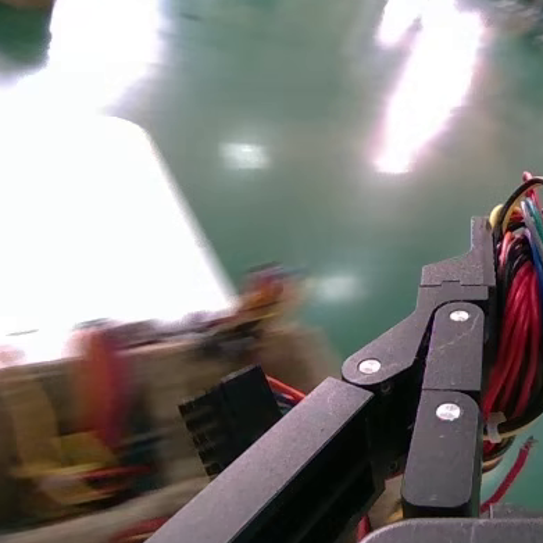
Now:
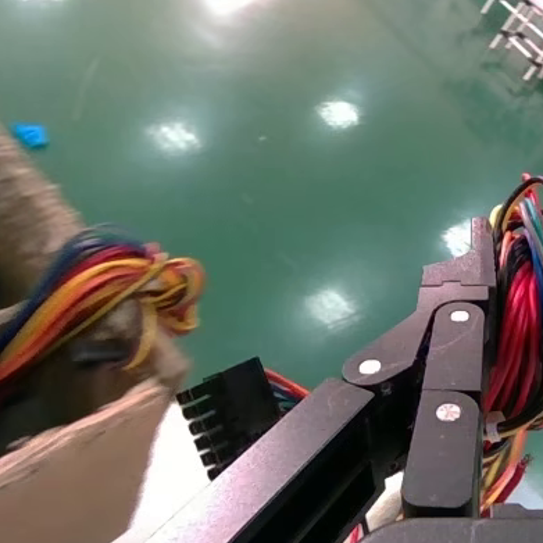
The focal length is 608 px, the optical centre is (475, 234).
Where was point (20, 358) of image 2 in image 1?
out of view
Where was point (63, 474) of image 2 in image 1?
out of view
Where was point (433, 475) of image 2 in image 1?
on the gripper
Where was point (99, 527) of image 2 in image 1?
out of view
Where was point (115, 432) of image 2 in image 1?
out of view
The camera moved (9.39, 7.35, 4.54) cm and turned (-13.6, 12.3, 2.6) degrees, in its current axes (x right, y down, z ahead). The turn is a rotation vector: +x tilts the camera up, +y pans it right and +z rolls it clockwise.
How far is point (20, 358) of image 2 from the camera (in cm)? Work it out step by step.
Same point in image 1: out of view, so can't triangulate
Depth ≈ 28.9 cm
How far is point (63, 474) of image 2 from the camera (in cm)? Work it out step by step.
Same point in image 1: out of view, so can't triangulate
Depth ≈ 25.7 cm
